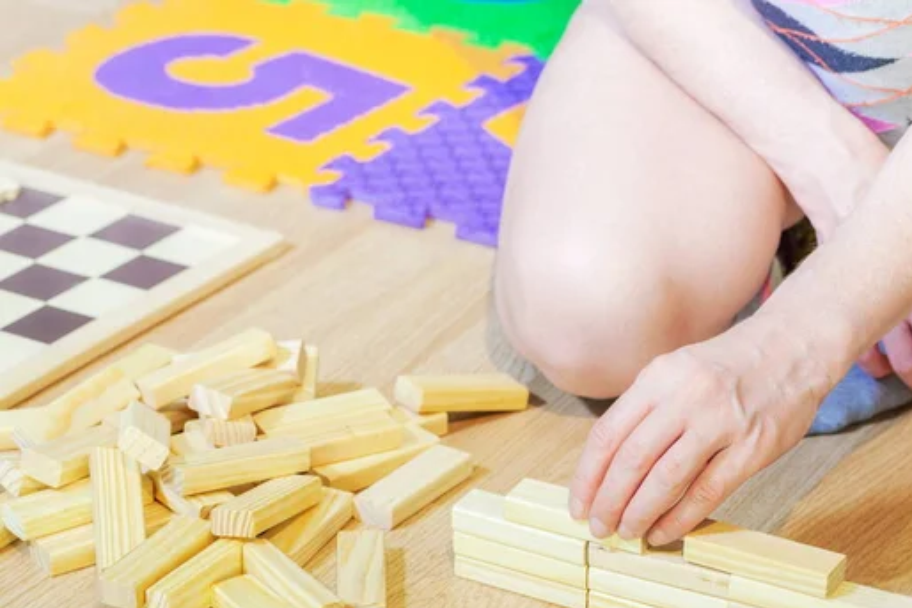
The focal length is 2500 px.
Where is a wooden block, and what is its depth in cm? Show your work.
Location: (765, 559)
Opposite edges: (684, 539), (843, 576)
Apparent size = sqrt((843 - 684)^2 + (576 - 539)^2) = 163 px
True size ≈ 7.2 cm
Distance from the camera = focal length * true size / apparent size = 2500 * 7.2 / 163 = 110.4 cm
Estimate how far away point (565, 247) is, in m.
1.28
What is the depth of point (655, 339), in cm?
129.0
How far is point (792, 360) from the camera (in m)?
1.08
